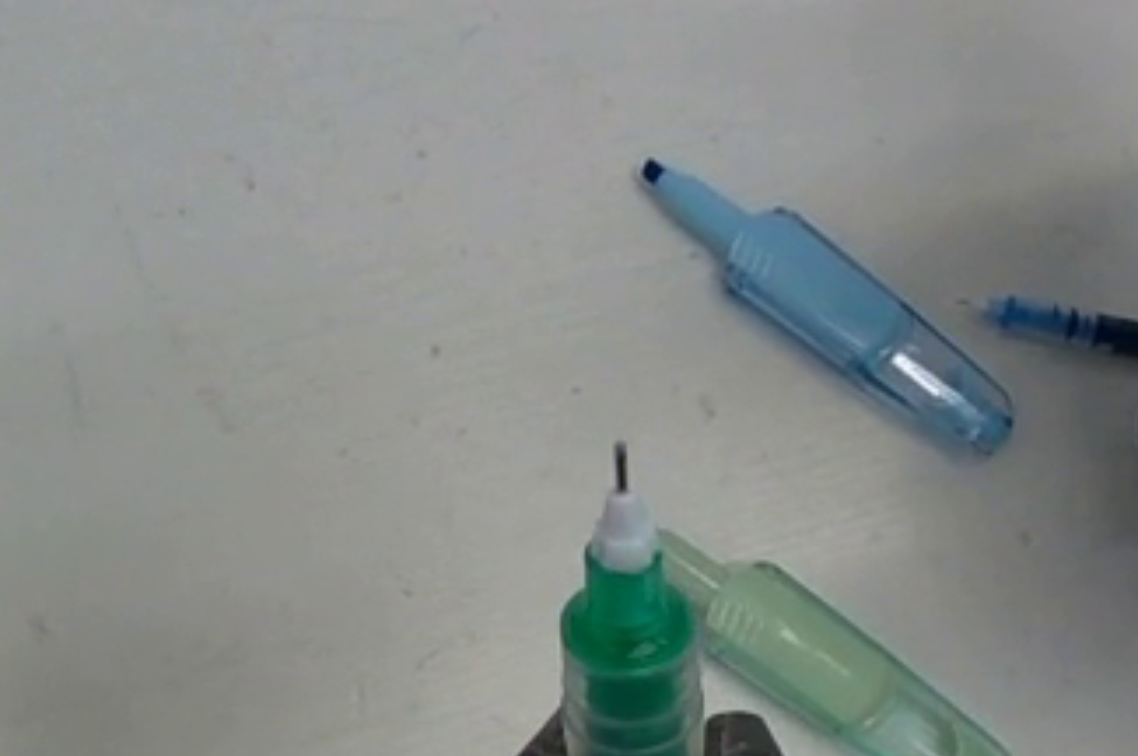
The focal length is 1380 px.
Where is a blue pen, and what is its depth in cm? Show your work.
Position in the image: (789, 274)
Edge pixels: (644, 165), (1007, 433)
Size in the image = sqrt((1007 - 644)^2 + (433 - 165)^2) = 451 px
Physical size ≈ 11.7 cm
Depth = focal length * physical size / size in the image = 1380 * 11.7 / 451 = 35.8 cm
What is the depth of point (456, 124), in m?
0.355
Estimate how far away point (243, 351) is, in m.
0.334
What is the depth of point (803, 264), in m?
0.350
